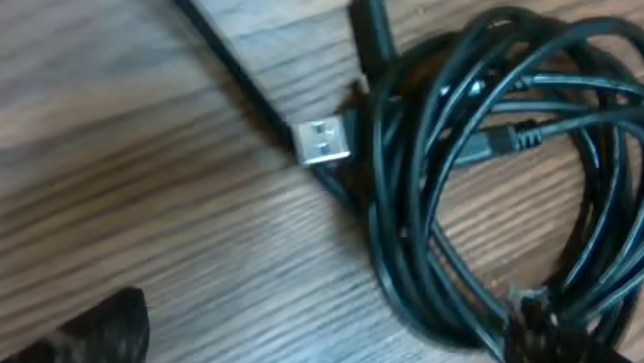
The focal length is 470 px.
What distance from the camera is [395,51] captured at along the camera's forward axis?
0.470 ft

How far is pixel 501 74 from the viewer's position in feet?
0.404

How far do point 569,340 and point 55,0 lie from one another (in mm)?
145

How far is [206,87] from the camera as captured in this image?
0.139 m

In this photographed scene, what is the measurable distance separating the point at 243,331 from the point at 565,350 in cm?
10.2

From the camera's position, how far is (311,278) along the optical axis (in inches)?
6.08

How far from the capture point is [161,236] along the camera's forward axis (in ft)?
0.466

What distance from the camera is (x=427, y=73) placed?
12.8cm

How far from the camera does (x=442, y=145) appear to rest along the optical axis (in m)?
0.126

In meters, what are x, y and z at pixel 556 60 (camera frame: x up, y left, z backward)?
(0.042, -0.080, -0.156)

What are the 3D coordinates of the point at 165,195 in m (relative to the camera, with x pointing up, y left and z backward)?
(-0.004, 0.046, -0.141)

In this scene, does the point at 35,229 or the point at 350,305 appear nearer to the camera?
the point at 35,229

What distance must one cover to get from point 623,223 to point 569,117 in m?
0.057

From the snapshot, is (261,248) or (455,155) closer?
(455,155)

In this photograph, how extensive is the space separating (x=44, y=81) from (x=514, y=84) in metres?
0.131

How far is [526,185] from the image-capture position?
6.65 inches
